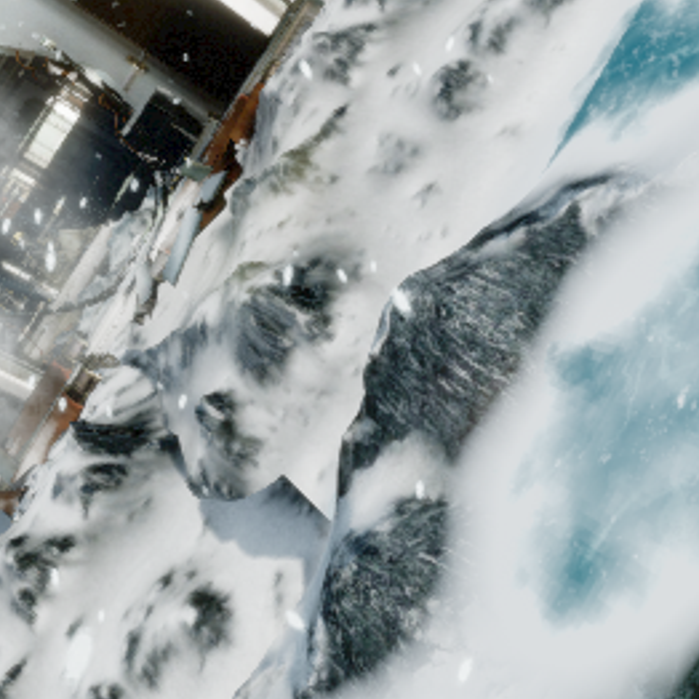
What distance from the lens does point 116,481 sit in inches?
270

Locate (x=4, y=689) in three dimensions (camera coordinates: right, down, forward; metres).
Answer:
(-2.43, 2.38, 6.35)

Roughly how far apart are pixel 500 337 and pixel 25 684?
435 cm

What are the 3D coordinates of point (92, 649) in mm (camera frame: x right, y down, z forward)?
(-1743, 2026, 6075)

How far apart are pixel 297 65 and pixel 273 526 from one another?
405cm

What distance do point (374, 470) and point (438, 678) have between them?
1266 mm

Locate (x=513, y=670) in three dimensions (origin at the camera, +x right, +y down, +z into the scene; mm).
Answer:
(689, 1320, 3610)

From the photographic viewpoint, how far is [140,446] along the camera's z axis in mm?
7035

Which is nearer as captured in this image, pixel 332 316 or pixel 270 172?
pixel 332 316

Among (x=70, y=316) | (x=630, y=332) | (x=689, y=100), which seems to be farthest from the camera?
(x=70, y=316)

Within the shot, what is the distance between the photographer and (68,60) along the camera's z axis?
9.11m

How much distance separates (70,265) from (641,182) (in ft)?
48.5

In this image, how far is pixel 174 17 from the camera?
10.1m

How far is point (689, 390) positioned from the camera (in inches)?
149

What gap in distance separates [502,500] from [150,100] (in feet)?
24.8

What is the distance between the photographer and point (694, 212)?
404cm

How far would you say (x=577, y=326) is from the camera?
4.34 meters

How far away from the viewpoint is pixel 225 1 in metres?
10.2

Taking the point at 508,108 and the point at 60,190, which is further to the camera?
the point at 60,190

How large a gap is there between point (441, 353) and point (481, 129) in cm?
218

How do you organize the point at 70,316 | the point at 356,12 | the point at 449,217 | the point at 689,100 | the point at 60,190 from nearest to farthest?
the point at 689,100, the point at 449,217, the point at 356,12, the point at 70,316, the point at 60,190

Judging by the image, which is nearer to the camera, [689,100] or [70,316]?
[689,100]

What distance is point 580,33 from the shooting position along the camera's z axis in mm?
5740
